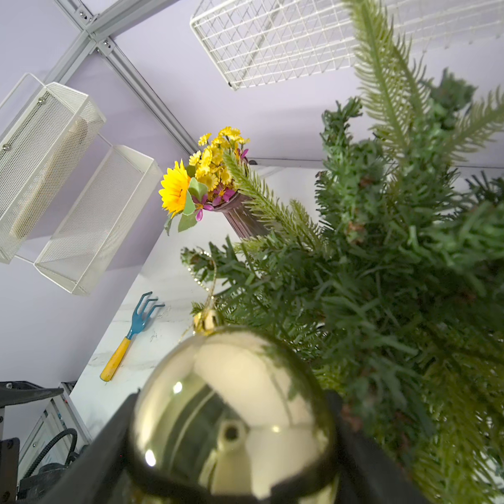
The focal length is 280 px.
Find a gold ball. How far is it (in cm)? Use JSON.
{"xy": [232, 429], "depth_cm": 5.9}
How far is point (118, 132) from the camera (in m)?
0.728
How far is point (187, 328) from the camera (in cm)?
55.8
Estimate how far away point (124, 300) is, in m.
0.784
